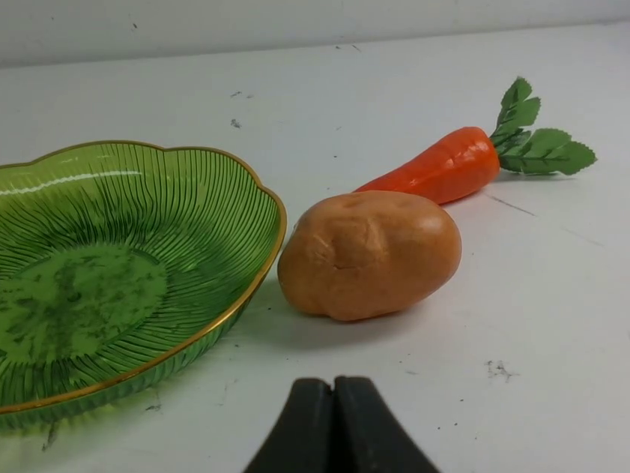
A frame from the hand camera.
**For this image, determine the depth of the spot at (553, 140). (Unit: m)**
Somewhere near 0.467 meters.

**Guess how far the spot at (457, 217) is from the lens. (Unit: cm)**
44.3 centimeters, roughly.

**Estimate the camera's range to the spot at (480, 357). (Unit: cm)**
Looks like 33.1 centimeters.

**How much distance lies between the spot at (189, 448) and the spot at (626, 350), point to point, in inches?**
Roughly 8.3 inches.

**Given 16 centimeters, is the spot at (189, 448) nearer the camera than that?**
No.

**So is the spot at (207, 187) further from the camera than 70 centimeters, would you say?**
No.

